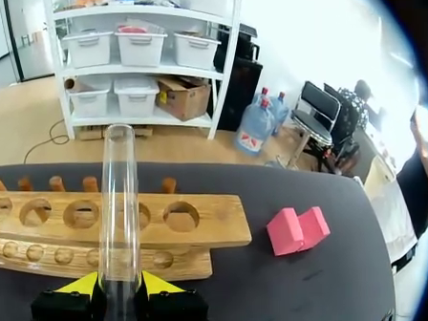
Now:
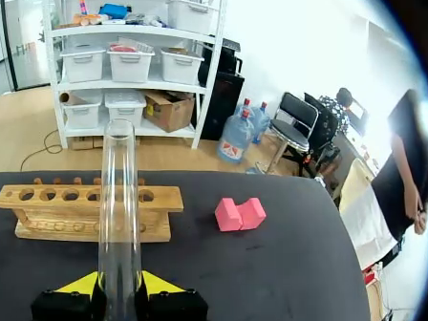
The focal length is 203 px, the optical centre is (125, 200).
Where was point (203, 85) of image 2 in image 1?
[220, 71]
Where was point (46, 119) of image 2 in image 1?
[52, 109]
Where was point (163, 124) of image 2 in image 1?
[178, 112]
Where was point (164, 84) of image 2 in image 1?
[178, 69]
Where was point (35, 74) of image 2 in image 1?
[42, 64]
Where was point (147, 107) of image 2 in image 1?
[160, 94]
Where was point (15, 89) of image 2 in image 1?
[21, 80]
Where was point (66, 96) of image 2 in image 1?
[71, 82]
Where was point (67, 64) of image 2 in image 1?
[72, 48]
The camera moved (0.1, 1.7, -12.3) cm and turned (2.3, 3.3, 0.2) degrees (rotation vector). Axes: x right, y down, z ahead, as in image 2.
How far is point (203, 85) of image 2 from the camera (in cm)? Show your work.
Same point in image 1: (220, 71)
Lens distortion: too large to triangulate
Depth by eye ≈ 129.6 cm
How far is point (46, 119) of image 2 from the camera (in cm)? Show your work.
Same point in image 1: (52, 109)
Lens distortion: too large to triangulate
Depth by eye ≈ 200.6 cm
